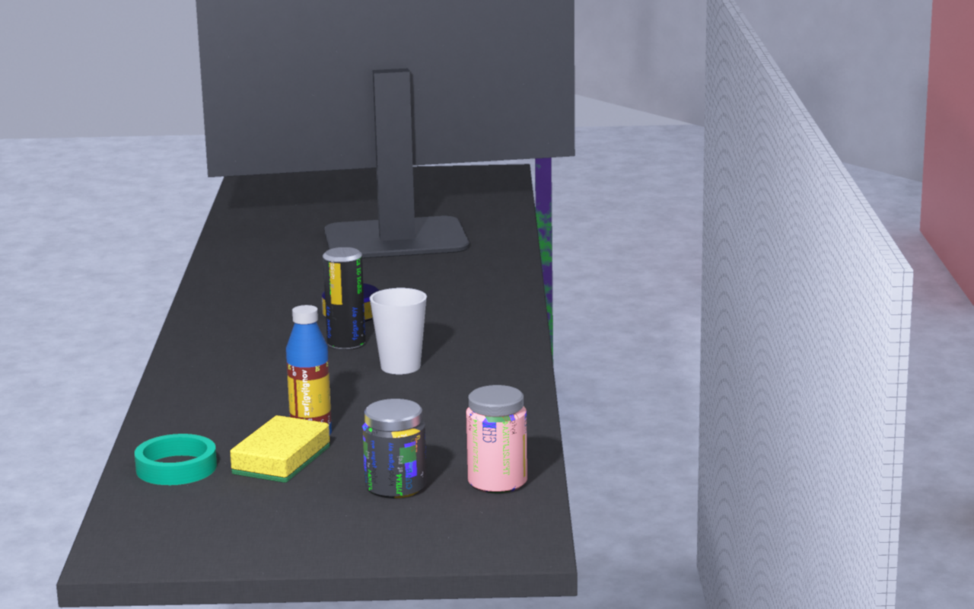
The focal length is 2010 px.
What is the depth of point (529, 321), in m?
2.843
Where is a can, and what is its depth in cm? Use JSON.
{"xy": [344, 298], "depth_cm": 271.9}
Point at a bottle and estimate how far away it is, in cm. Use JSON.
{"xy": [308, 368], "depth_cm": 242.6}
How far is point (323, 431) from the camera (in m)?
2.414
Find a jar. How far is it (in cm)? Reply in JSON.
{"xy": [496, 439], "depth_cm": 227.4}
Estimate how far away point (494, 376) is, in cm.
264.7
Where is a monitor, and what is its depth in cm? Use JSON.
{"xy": [385, 97], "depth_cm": 310.2}
